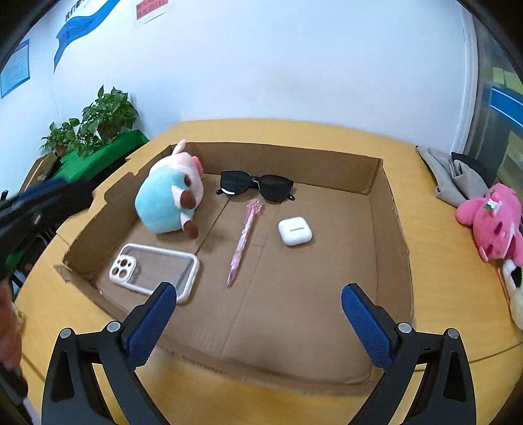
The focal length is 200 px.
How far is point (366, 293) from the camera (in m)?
0.220
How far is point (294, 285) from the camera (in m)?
0.244
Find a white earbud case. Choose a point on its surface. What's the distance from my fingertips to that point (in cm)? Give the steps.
Where the fingertips would meet: at (259, 279), depth ≈ 12.9 cm
White earbud case: at (295, 230), depth ≈ 28.5 cm
Forward = object depth - fingertip depth = 28.5 - 12.9 = 15.6 cm
Right of the fingertips ≈ 5.2 cm
Down from the fingertips ≈ -2.7 cm
Distance = √(forward² + right² + down²) = √(15.6² + 5.2² + (-2.7)²) = 16.7 cm
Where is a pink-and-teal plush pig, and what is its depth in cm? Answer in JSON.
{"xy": [168, 196], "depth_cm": 25.6}
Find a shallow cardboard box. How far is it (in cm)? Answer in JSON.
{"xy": [389, 209], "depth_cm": 23.0}
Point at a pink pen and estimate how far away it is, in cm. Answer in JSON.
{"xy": [244, 240], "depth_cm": 29.3}
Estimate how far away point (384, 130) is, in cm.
61.1
